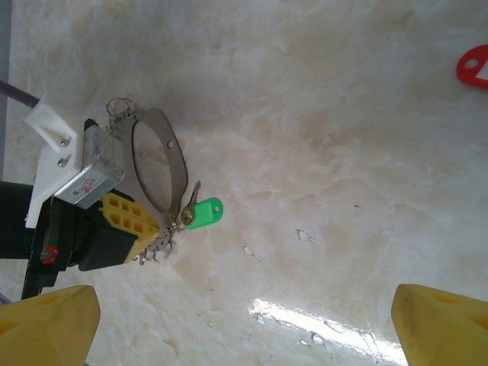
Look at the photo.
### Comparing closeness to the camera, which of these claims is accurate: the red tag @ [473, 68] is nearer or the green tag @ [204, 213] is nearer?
the red tag is nearer

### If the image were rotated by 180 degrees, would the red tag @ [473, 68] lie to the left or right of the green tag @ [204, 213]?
left

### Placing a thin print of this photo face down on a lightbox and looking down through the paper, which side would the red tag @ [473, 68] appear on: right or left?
left

